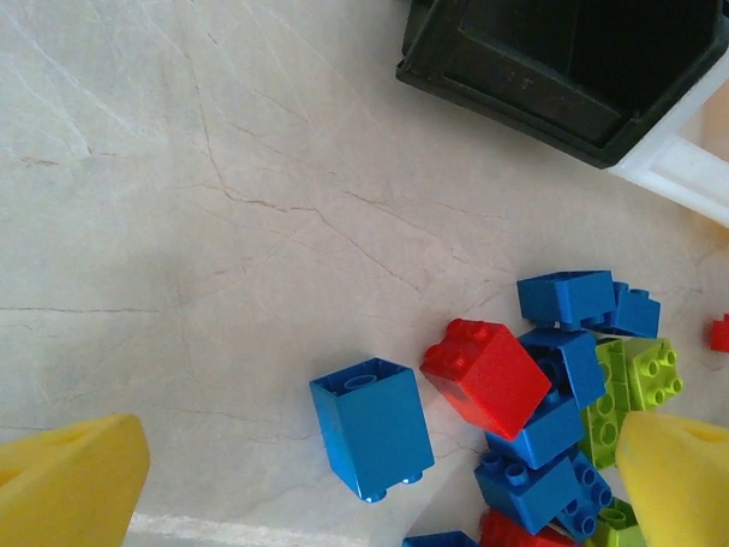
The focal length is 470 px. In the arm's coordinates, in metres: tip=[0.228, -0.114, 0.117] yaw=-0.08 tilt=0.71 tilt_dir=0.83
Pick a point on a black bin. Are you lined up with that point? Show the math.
Black bin: at (565, 54)
Spot straight below the gripper: (259, 372)
Error right in the image ≈ 0.161 m
Error up in the image ≈ 0.159 m
Image right, in the arm's axes = (cos(yaw), sin(yaw)) = (cos(-0.08), sin(-0.08)) = (0.997, -0.080)
Image up, in the arm's axes = (-sin(yaw), cos(yaw)) = (0.080, 0.997)
Move = error right * image right + error up * image up = 0.161 * (0.997, -0.080) + 0.159 * (0.080, 0.997) = (0.173, 0.146) m
Goal = tip + move = (0.228, -0.114) + (0.173, 0.146) = (0.401, 0.032) m
Distance to move = sqrt(0.173^2 + 0.146^2) = 0.226 m
Lined up (within 0.02 m)? 0.226 >= 0.02, so no
